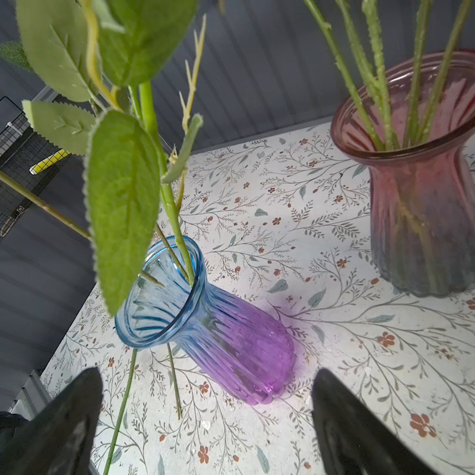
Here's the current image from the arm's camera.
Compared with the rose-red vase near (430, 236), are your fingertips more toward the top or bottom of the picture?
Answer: bottom
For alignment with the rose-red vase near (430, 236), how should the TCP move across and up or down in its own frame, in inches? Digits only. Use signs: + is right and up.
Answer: [7.9, -0.9]
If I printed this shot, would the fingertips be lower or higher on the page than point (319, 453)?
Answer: higher
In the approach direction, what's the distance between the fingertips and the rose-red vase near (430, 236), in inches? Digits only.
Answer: 5.7
